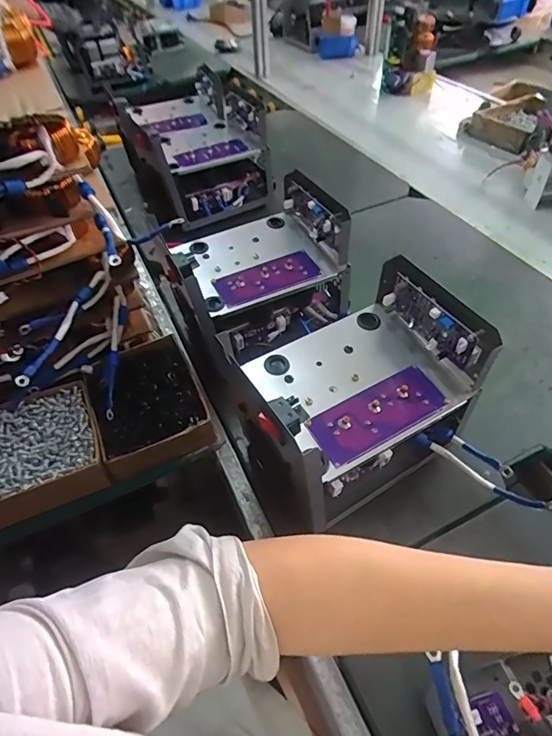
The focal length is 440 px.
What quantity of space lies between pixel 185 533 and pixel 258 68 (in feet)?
5.541

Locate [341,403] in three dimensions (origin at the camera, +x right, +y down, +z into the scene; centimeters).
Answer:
(6.4, 3.5, 42.7)

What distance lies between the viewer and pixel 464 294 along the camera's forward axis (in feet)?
2.266

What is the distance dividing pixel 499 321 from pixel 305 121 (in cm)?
97.8

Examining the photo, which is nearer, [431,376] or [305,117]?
[431,376]

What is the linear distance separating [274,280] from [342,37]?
149.2cm

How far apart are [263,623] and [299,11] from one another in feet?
6.960

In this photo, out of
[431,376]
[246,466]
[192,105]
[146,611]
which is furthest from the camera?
[192,105]

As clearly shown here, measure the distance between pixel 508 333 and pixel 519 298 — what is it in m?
0.098

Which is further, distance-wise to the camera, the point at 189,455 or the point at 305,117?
the point at 305,117

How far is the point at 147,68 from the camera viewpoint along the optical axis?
162.4 centimetres

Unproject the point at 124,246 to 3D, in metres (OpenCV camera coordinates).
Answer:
(-0.190, -0.153, 0.550)

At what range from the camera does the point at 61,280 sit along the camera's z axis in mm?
533

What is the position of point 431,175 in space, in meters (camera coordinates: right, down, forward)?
(0.364, -0.450, 1.028)

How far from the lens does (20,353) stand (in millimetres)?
559

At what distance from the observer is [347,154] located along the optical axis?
115.4 centimetres

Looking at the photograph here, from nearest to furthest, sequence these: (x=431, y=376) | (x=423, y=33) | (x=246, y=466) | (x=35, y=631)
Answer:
(x=35, y=631)
(x=431, y=376)
(x=246, y=466)
(x=423, y=33)

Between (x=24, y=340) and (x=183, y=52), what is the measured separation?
5.524ft

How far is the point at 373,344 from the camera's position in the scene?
476 millimetres

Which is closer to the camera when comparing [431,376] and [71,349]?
[431,376]

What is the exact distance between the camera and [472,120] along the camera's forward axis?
1126 millimetres

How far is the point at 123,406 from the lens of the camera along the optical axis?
1.868ft

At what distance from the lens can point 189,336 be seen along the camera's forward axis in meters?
0.695
